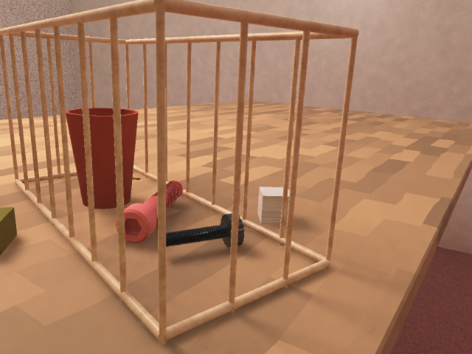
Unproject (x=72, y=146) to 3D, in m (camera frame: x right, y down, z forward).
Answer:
(-0.167, -0.031, 0.401)

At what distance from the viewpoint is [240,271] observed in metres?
0.299

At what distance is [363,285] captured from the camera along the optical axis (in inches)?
11.36

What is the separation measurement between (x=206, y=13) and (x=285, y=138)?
2.332ft

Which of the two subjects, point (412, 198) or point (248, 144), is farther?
point (412, 198)

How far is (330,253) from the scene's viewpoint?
307 mm

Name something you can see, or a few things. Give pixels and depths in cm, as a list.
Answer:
- block (271, 205): 38.7 cm

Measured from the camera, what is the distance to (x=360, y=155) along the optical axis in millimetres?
741

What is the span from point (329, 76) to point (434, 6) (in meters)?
0.665

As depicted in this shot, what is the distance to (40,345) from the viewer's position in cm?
21.3

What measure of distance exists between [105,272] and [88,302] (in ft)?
0.089

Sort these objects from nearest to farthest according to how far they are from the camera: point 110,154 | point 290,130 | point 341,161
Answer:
point 341,161
point 290,130
point 110,154

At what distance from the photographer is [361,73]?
93.41 inches

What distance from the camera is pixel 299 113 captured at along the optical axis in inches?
9.69

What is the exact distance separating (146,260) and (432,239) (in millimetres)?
268

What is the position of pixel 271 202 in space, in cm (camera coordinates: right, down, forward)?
(3.4, 2.5, 38.6)

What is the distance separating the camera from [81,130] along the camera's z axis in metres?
0.383

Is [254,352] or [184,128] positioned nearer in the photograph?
[254,352]
